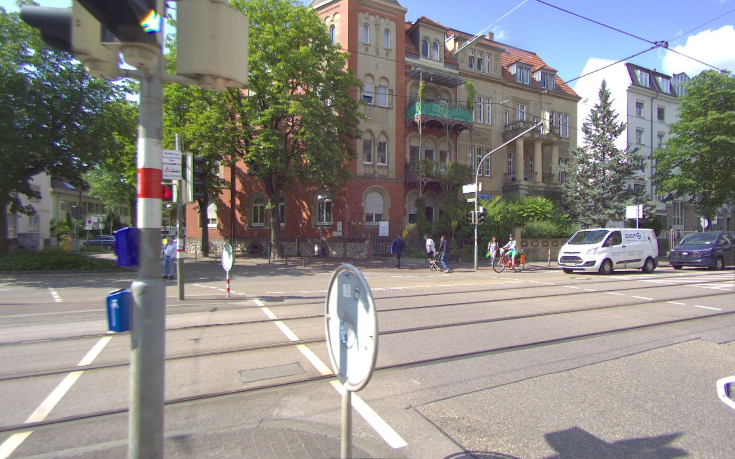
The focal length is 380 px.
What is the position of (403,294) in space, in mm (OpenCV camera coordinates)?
(812, 1469, 9284)

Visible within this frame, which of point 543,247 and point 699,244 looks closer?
point 699,244

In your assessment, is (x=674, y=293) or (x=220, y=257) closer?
(x=674, y=293)

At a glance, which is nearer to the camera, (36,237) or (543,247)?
(543,247)

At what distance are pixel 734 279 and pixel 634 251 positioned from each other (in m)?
4.25

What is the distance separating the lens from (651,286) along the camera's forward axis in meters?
10.2

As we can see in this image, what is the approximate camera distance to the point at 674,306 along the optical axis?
7.67m

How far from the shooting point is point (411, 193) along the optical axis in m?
27.4

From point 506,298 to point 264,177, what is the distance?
1870 centimetres

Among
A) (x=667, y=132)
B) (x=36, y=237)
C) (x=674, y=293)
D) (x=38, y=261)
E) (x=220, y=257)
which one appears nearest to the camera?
(x=674, y=293)

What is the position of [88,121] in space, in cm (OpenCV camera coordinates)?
(-1250, -473, 1673)

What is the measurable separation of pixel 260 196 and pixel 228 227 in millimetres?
3602

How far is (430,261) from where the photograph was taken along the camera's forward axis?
62.1 ft

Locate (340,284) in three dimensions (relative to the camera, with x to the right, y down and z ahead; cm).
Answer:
(-91, 152, 1136)

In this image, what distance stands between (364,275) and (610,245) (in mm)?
10650

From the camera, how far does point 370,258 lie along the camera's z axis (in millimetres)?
21865

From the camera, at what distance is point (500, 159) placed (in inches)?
1215

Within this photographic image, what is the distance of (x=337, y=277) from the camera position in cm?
1367

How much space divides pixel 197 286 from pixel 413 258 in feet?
41.2

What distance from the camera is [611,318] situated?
6.71 meters

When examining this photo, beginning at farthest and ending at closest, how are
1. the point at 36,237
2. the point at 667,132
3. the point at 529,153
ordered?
the point at 36,237, the point at 529,153, the point at 667,132

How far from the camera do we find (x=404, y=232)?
21895 mm

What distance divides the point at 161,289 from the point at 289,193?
17.5 meters
